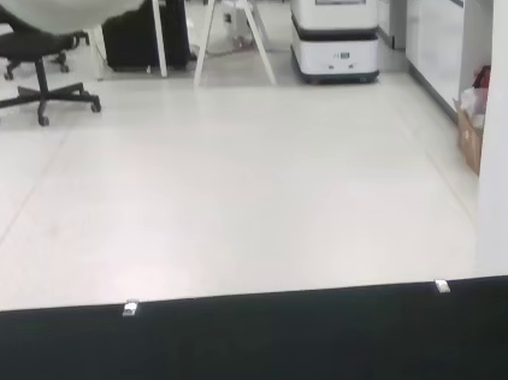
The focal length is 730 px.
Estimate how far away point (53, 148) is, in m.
3.700
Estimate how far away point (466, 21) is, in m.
3.511
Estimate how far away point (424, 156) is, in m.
3.684
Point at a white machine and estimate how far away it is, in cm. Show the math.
Position in the image: (332, 21)
Edge pixels: (293, 36), (377, 36)
Size in pixels = 377 - 293 = 84 px
True size ≈ 52.9 cm
Distance from the camera = focal length * true size / size in pixels = 730 * 52.9 / 84 = 459.7 cm
